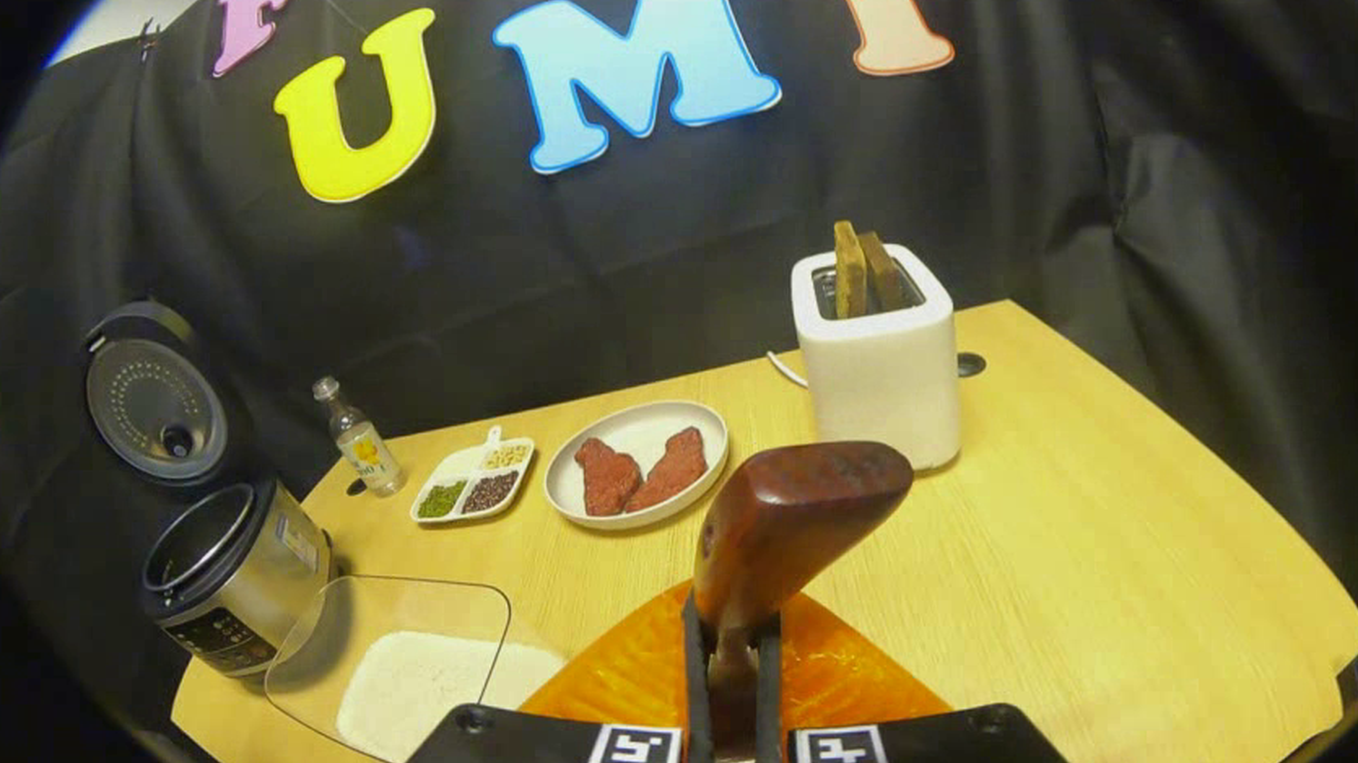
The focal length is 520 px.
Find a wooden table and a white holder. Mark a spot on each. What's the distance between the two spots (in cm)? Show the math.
Wooden table: at (1121, 581), depth ≈ 24.6 cm
White holder: at (879, 363), depth ≈ 36.3 cm
Offset in the image plane ≈ 22.4 cm
Depth offset = 36.3 - 24.6 = 11.7 cm
Distance = √(offset in the image plane² + depth offset²) = √(22.4² + 11.7²) = 25.3 cm
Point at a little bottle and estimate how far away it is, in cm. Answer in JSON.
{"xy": [358, 435], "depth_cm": 54.8}
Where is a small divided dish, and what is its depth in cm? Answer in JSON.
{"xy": [472, 492], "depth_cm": 53.4}
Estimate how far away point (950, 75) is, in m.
0.611
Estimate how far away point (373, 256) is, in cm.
65.7
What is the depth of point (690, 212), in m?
0.691
